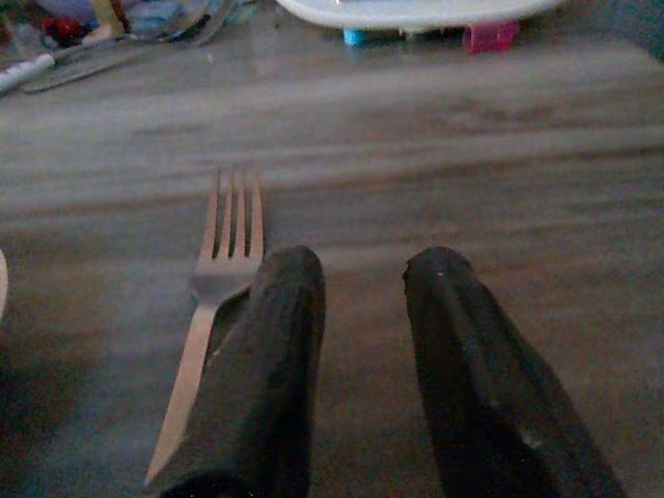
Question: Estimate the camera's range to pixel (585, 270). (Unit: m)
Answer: 0.13m

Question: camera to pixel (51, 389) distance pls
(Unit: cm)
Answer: 11cm

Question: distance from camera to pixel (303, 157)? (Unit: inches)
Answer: 8in

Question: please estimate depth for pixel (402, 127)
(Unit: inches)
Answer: 8in

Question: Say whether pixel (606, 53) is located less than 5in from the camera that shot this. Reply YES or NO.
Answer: NO

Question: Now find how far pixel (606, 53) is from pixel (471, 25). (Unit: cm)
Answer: 9cm

